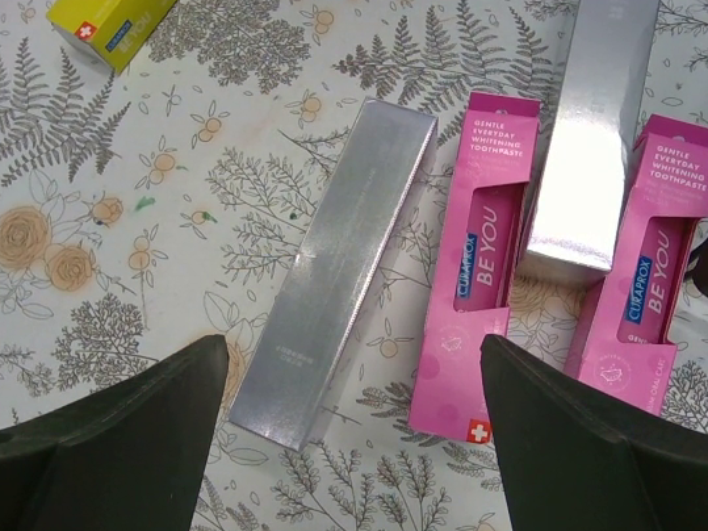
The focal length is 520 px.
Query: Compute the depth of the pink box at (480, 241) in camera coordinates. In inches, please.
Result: Depth: 9.8 in.
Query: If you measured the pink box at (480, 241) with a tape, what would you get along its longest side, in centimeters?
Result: 17.1 cm.
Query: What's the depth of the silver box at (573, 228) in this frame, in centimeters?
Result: Approximately 23.0 cm.
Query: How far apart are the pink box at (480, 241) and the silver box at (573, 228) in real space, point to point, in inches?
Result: About 1.7 in, straight-line.
